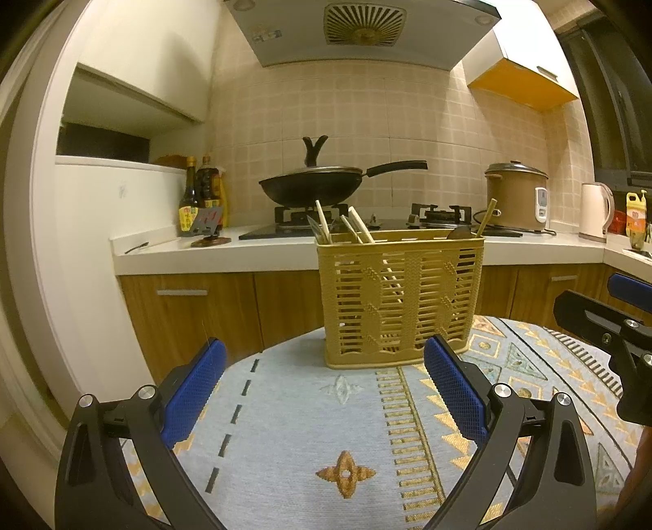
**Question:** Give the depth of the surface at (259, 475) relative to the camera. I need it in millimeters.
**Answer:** 142 millimeters

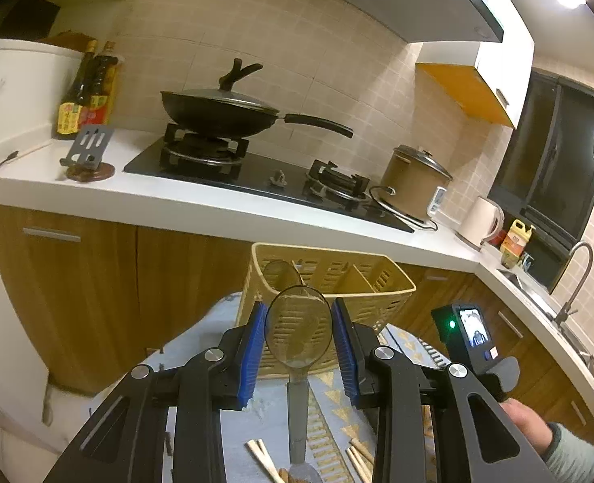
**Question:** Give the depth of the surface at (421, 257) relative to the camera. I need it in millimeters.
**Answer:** 594 millimeters

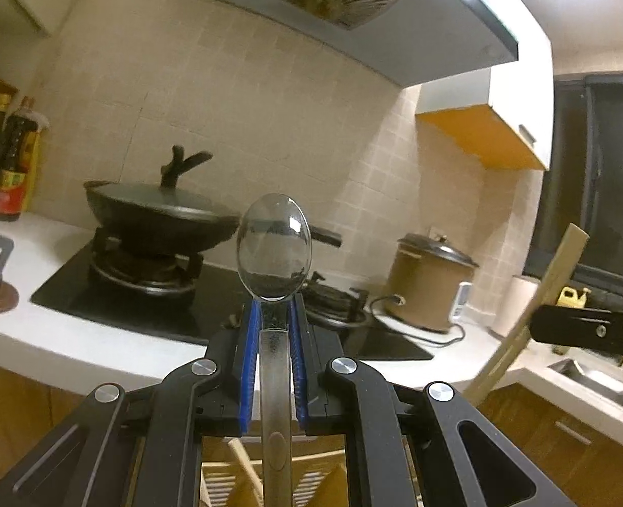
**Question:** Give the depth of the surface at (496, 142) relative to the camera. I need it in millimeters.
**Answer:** 998 millimeters

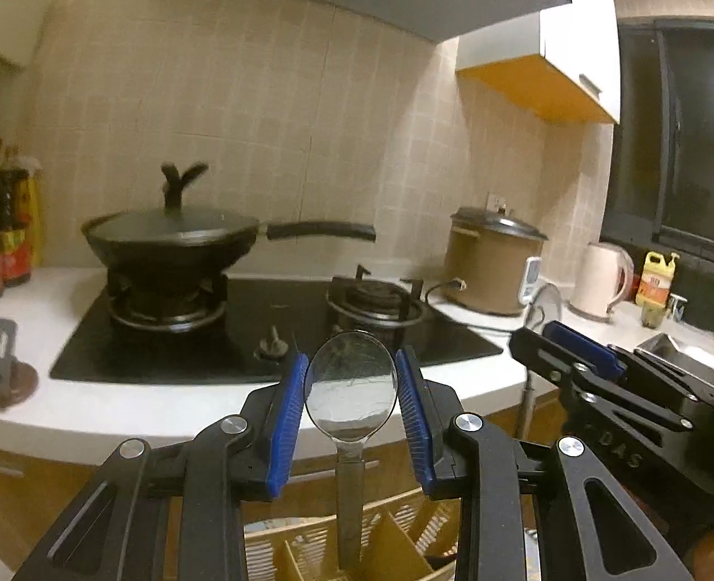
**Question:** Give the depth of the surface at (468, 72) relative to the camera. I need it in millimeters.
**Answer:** 900 millimeters

